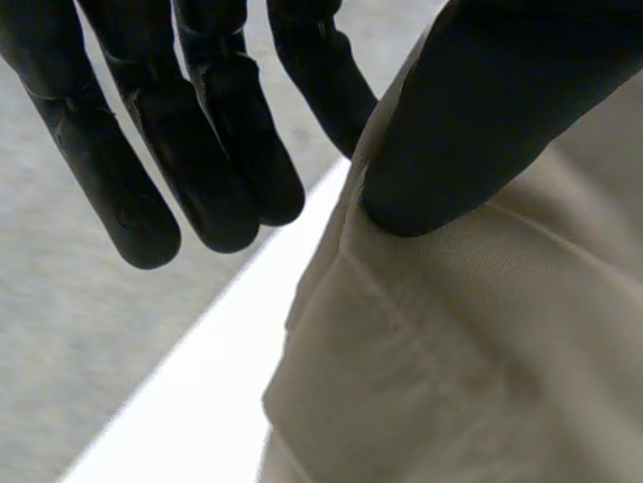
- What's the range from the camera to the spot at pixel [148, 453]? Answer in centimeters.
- Looks like 53.2 centimeters.
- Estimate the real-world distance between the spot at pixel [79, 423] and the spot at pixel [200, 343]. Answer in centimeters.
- Roughly 18.1 centimeters in a straight line.
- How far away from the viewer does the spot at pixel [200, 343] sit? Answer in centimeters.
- I'd say 64.0 centimeters.
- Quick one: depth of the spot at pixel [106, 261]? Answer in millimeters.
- Looks like 622 millimeters.
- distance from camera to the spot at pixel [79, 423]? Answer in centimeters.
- It's 61.3 centimeters away.
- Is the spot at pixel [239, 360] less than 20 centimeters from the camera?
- Nope.
